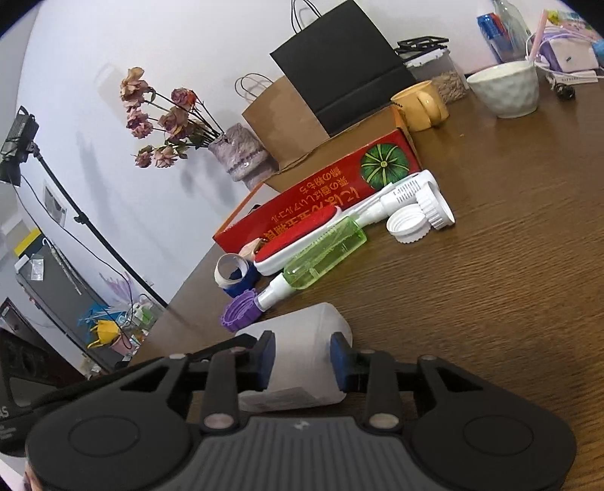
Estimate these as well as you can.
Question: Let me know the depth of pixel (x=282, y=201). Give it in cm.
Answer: It's 36.0 centimetres away.

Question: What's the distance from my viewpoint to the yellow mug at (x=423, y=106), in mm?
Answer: The camera is 385 millimetres from the yellow mug at (x=423, y=106).

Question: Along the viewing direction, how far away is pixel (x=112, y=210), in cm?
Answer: Looks like 130.9 centimetres.

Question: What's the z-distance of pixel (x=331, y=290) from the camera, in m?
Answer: Its depth is about 0.259 metres.

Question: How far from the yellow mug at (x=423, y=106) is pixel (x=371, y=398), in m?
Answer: Estimated: 0.485 metres.

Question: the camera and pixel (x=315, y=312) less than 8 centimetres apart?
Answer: nope

